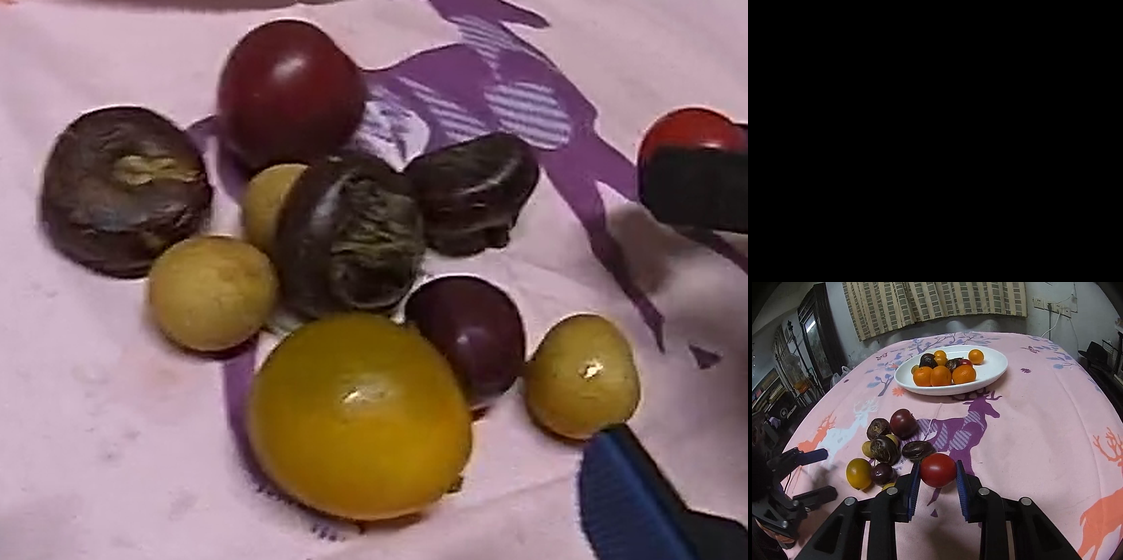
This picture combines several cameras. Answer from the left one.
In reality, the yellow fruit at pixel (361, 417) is 4cm wide.
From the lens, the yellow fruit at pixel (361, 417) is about 14cm away.
